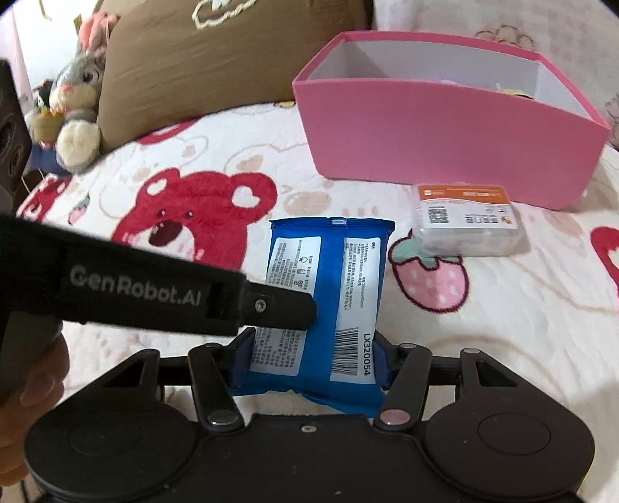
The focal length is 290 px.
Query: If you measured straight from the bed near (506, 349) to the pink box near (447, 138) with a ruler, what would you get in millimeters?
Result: 169 mm
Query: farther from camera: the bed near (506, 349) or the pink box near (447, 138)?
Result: The pink box
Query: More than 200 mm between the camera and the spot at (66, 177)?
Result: Yes
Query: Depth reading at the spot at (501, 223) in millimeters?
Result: 187 mm
